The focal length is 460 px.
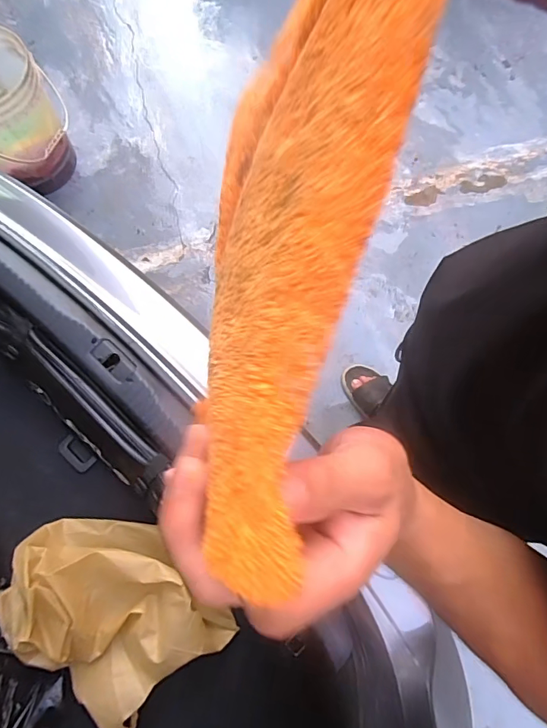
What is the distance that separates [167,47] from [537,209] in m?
1.365

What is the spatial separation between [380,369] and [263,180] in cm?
113.3

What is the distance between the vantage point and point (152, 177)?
1.444 metres

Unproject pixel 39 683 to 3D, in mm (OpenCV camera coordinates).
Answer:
(-369, 501, 710)

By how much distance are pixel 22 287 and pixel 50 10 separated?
1.473m

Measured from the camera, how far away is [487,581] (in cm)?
27.2

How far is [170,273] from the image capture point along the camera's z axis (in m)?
1.378

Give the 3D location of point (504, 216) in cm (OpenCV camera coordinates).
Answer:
(73.1, -47.1, 147.8)

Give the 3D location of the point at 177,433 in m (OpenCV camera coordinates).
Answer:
(-0.139, 0.099, 0.648)

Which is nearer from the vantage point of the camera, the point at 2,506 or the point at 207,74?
the point at 2,506

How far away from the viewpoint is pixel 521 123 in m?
1.551

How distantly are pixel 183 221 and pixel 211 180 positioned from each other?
0.185 m

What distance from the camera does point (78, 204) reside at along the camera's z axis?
1459 millimetres

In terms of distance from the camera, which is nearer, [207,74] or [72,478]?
[72,478]

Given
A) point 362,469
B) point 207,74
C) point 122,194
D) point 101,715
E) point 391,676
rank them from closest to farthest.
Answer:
point 362,469
point 391,676
point 101,715
point 122,194
point 207,74

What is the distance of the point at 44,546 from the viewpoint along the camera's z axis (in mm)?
675

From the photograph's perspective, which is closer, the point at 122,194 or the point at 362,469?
the point at 362,469

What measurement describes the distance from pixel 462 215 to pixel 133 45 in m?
1.270

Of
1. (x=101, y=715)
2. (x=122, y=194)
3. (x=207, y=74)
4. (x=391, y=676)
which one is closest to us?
(x=391, y=676)

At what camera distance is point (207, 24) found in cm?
161.6

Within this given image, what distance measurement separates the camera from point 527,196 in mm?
1497

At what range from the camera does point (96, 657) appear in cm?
66.3

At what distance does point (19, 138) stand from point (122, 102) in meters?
0.435
